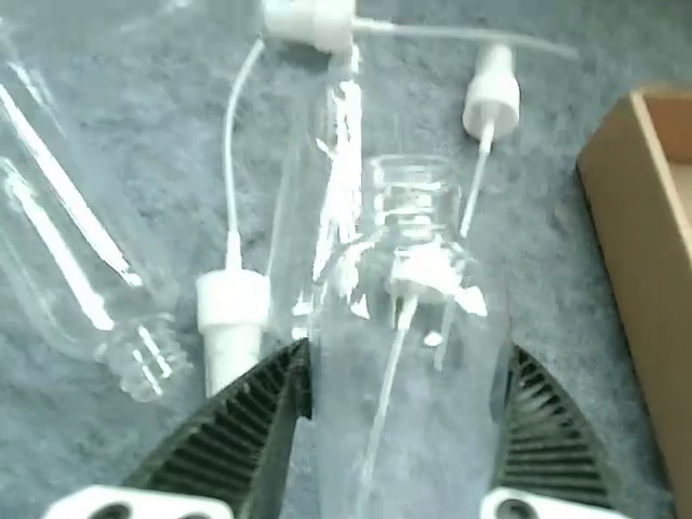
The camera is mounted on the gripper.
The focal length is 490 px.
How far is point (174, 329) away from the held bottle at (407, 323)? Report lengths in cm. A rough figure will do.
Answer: Approx. 10 centimeters
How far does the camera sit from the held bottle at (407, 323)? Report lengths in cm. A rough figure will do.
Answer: Approx. 11 centimeters
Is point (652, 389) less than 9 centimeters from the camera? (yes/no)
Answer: No
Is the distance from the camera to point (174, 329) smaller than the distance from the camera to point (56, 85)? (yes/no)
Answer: Yes
